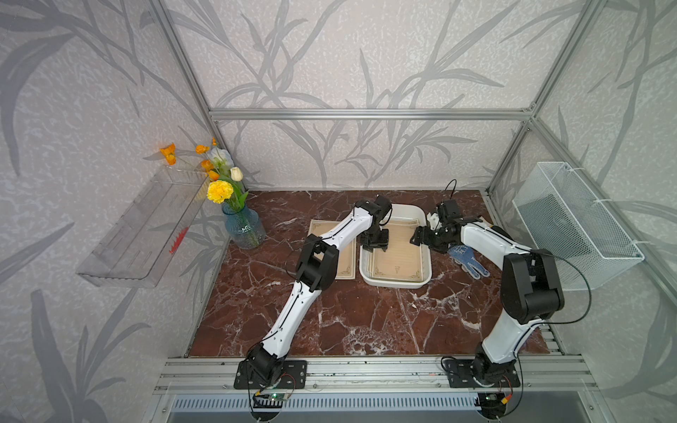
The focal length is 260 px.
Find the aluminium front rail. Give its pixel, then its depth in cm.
(178, 375), 76.7 cm
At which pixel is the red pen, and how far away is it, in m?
(181, 235), 0.683 m
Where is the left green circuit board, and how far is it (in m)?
(274, 398), 0.713 m
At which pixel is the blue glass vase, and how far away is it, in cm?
(245, 229), 94.6 cm
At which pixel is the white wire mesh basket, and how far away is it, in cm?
(555, 222), 86.6 cm
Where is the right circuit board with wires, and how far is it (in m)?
(487, 401), 0.783 m
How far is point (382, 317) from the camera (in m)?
0.863
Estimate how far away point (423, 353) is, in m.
0.792
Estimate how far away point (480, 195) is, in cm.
122.9
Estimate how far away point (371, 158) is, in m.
1.147
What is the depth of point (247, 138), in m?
1.063
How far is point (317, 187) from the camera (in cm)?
127.1
